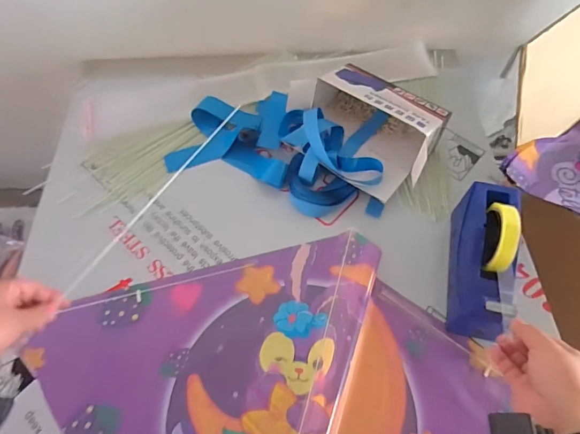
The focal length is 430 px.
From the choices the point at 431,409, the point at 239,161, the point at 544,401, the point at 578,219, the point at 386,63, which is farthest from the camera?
the point at 386,63

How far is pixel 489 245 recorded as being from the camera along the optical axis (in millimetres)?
571

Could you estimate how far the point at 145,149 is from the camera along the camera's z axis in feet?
2.517

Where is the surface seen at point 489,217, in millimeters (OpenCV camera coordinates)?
(275, 0, 588)

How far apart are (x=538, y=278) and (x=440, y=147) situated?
0.269 meters

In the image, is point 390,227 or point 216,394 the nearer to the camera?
point 216,394

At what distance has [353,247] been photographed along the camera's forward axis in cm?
64.7

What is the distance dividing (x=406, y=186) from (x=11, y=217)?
38.39 inches

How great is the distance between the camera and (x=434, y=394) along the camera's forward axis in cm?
55.4

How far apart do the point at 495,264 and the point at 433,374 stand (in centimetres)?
16.6

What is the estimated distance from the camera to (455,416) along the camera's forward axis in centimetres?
53.9

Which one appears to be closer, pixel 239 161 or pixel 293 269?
pixel 293 269

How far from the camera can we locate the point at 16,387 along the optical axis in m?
0.561

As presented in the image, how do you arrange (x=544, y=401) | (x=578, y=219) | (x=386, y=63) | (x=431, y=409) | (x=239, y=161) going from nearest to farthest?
1. (x=544, y=401)
2. (x=431, y=409)
3. (x=578, y=219)
4. (x=239, y=161)
5. (x=386, y=63)

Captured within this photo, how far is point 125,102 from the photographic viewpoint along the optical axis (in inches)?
33.01

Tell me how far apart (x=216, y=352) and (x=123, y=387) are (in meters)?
0.127

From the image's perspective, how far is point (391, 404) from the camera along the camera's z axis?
0.547 meters

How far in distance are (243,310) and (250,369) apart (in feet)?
0.269

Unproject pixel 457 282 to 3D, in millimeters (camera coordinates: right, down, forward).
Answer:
(231, 90, 589)

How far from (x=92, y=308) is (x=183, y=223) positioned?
0.181 metres

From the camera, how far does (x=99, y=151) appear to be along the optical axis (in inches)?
30.32

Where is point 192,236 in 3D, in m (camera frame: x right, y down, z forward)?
(-0.154, 0.031, 0.673)

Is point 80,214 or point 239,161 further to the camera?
point 239,161
